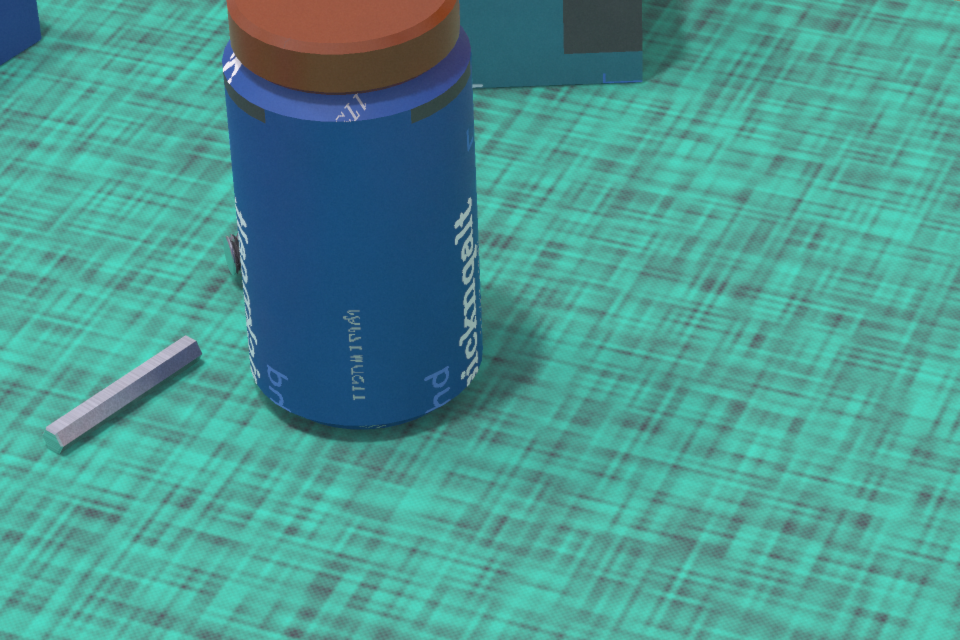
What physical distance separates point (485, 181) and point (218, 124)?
89 mm

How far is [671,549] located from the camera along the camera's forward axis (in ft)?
2.698

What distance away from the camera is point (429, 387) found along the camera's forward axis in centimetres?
85.7

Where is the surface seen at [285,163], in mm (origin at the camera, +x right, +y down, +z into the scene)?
(-49, -39, 813)

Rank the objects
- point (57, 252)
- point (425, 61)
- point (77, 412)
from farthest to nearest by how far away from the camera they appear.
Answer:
1. point (57, 252)
2. point (77, 412)
3. point (425, 61)

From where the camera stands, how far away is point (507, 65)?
0.997m

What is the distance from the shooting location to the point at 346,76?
2.613 feet

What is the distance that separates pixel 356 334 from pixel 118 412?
3.02 inches

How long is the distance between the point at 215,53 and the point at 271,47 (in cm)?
23.0

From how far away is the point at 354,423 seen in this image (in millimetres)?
858

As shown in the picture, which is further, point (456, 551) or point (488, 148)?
point (488, 148)

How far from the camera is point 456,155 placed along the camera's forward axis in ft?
2.710

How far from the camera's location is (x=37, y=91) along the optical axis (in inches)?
39.78

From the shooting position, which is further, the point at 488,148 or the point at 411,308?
the point at 488,148

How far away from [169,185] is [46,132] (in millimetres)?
51

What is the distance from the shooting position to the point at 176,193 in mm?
961

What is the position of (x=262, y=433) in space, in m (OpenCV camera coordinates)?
(-0.058, 0.031, 0.866)
